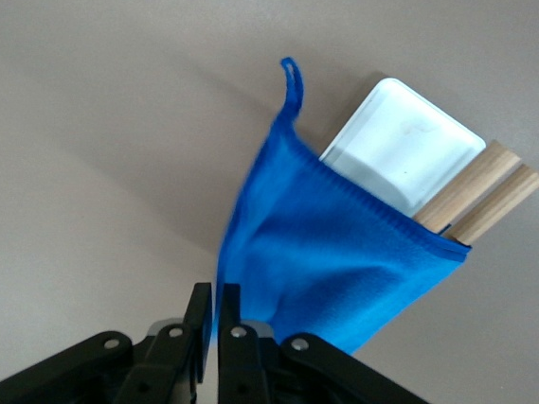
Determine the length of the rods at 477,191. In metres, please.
Somewhere around 0.055 m.
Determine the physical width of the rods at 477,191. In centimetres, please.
Probably around 1.5 cm.
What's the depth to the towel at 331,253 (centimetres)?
Estimated at 21.8 cm.
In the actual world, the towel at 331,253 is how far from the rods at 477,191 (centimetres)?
Looks like 8.3 cm.
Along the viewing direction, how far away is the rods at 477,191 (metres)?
Roughly 0.185 m from the viewpoint.
